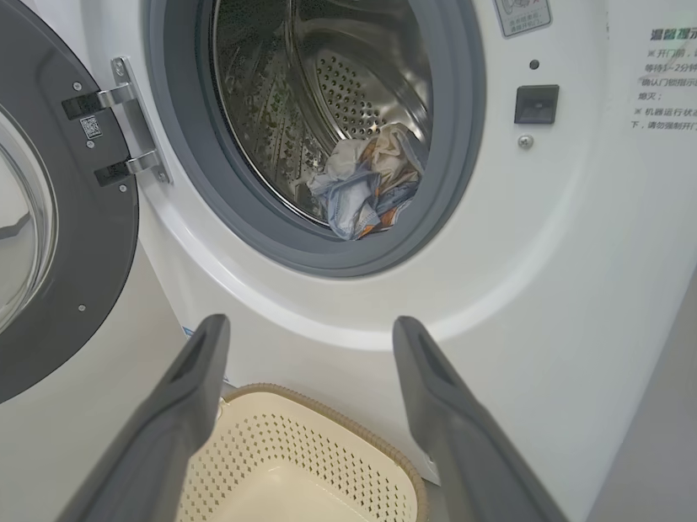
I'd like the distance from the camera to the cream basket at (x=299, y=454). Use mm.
About 531 millimeters.
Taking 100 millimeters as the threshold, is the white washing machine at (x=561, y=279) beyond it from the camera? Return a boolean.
True
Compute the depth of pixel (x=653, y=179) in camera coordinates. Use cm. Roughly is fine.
About 23 centimeters.
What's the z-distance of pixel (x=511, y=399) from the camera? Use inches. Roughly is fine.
About 14 inches.
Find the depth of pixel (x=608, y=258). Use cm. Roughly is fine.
About 26 centimeters.
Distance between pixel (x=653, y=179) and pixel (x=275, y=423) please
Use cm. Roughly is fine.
About 47 centimeters.
